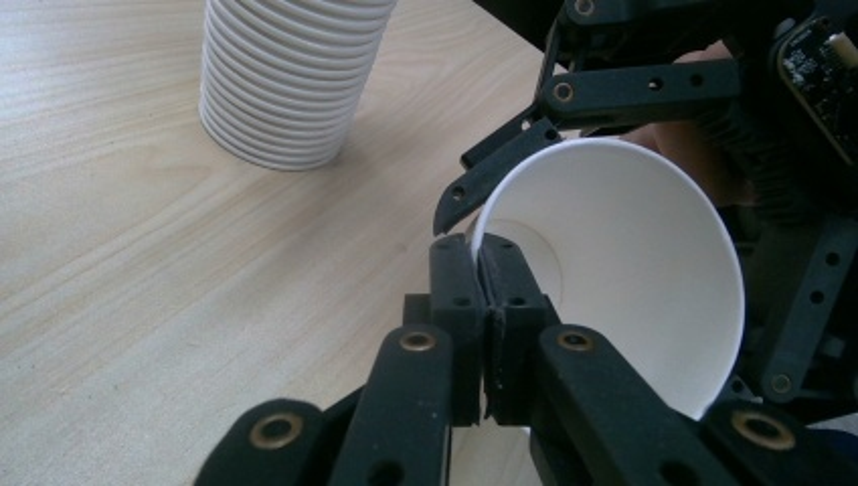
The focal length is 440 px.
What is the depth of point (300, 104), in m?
0.19
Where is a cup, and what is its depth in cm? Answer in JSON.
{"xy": [290, 49], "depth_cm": 17.1}
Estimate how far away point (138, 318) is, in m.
0.14
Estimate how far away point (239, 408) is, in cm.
14.2
